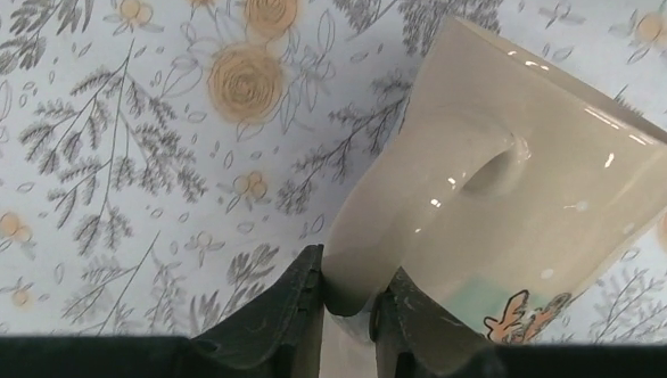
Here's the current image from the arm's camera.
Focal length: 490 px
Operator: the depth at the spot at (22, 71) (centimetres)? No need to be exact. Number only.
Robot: 27
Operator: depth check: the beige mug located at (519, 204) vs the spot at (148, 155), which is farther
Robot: spot at (148, 155)
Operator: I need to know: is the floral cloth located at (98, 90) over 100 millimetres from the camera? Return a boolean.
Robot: true
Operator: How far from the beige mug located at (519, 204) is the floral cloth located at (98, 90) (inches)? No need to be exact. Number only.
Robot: 9
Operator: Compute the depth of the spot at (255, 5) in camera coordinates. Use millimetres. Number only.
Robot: 249
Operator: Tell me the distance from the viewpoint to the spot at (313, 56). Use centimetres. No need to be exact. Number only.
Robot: 25
